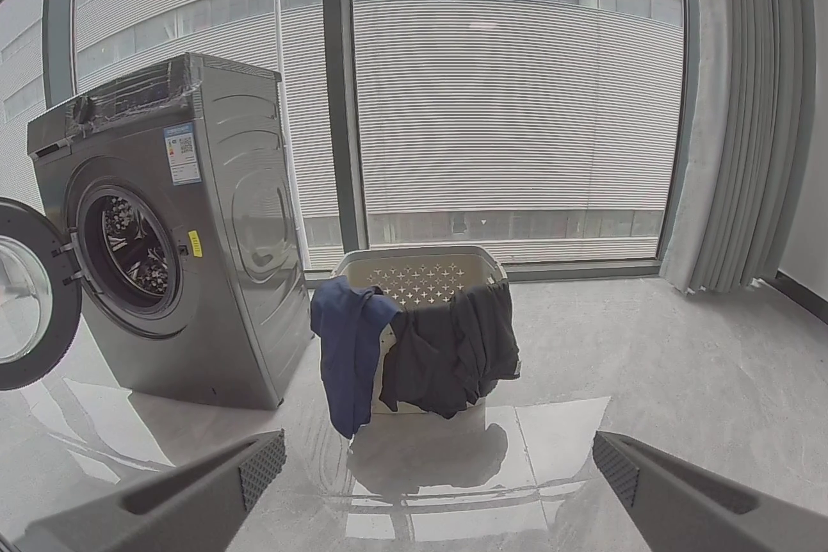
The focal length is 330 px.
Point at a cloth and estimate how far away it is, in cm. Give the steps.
Pixel: (453, 351)
Edge pixels: (384, 363), (517, 343)
Apparent size = √((517 − 384)² + (363 − 343)²) = 134 px
Real size ≈ 27.4 cm
Distance = focal length × real size ÷ apparent size = 330 × 27.4 ÷ 134 = 67.5 cm
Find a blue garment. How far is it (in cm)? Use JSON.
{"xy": [346, 317], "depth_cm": 60.8}
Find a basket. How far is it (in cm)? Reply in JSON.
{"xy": [419, 276], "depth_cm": 89.6}
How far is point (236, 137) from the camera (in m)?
0.624
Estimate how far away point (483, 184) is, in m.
1.348
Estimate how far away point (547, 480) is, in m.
0.603
